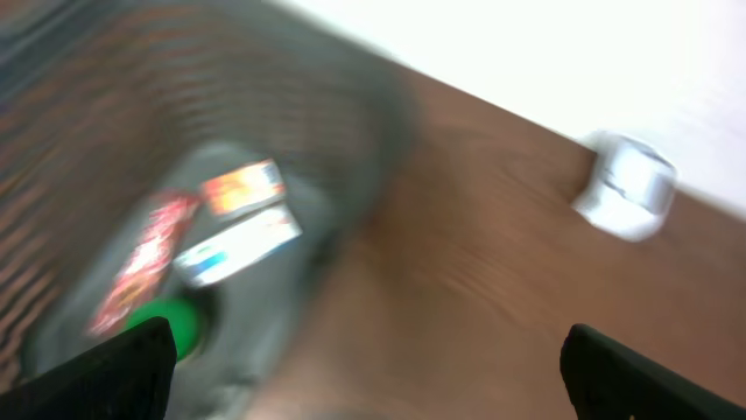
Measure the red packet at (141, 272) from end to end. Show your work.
True size ≈ 18.4 cm
Opposite edges: (109, 333), (184, 194)
Size in the image = √((184 - 109)² + (333 - 194)²) = 158 px
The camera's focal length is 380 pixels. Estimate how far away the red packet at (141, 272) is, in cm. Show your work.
Depth = focal length × true size / size in the image = 380 × 18.4 / 158 = 44.3 cm
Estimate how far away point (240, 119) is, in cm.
57.8
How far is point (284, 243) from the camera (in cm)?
49.8
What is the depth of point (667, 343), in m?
0.56
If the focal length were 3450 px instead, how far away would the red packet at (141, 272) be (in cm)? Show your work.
Depth = focal length × true size / size in the image = 3450 × 18.4 / 158 = 401.8 cm
